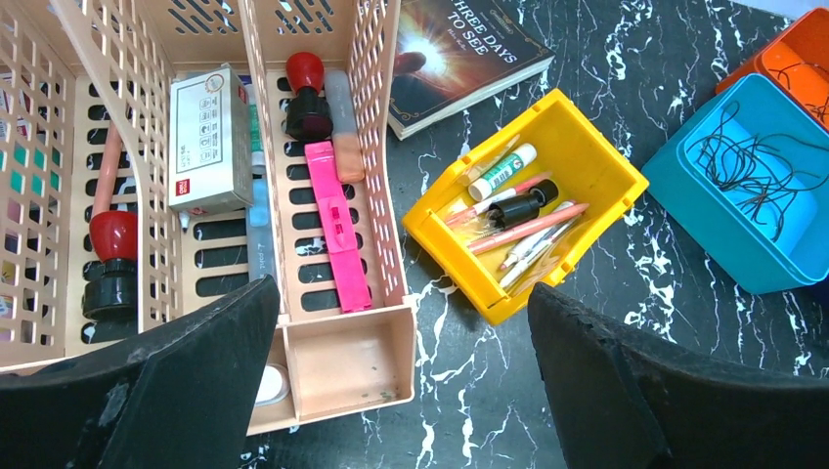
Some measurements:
<question>Is the yellow plastic bin at (596, 178) positioned to the left or right of the gripper in this frame?
[A] right
[B] left</question>
<answer>A</answer>
<question>The yellow plastic bin at (596, 178): still ahead of the fingertips after they advance 5 inches in the direction they face?
[A] Yes
[B] No</question>
<answer>A</answer>
